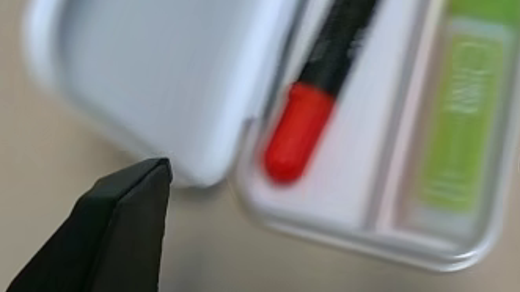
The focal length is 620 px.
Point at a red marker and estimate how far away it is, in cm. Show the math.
Position in the image: (313, 94)
Edges: (321, 28), (358, 45)
Apparent size = sqrt((358 - 321)**2 + (45 - 28)**2) = 41 px
True size ~ 1.4 cm
Distance from the camera = focal length * true size / apparent size = 620 * 1.4 / 41 = 21.2 cm
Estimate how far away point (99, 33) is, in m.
0.156
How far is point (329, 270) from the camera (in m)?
0.202
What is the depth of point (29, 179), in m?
0.219
